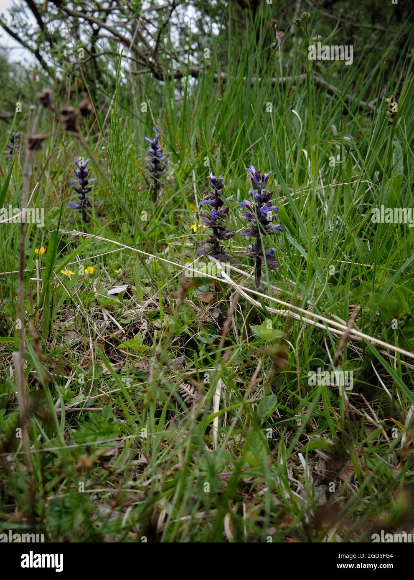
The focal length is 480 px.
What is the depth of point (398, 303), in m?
0.501
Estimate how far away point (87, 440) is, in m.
0.423
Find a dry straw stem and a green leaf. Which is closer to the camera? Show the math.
Dry straw stem: pixel (21, 330), depth ≈ 36.6 cm
Green leaf: pixel (267, 331), depth ≈ 47.5 cm
Compare the depths: 36.6 < 47.5
Closer: dry straw stem
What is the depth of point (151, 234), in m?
0.704
